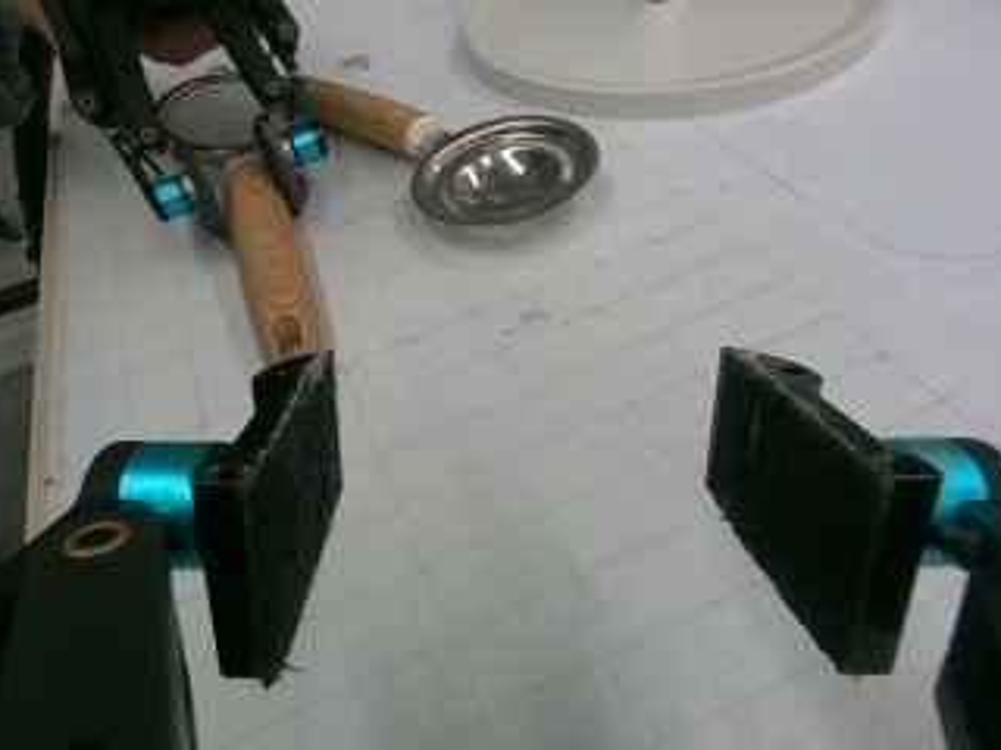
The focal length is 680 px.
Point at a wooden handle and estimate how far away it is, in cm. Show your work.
Pixel: (270, 257)
Opposite edges: (237, 267), (301, 251)
Apparent span = √((301 - 237)² + (267 - 251)²) = 66 px
Actual span ≈ 2.3 cm
Depth = focal length · actual span / apparent span = 680 · 2.3 / 66 = 23.7 cm
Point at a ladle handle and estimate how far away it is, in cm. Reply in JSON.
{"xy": [358, 114], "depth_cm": 30.3}
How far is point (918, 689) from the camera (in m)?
0.134
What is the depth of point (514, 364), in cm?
21.0
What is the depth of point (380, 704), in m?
0.150
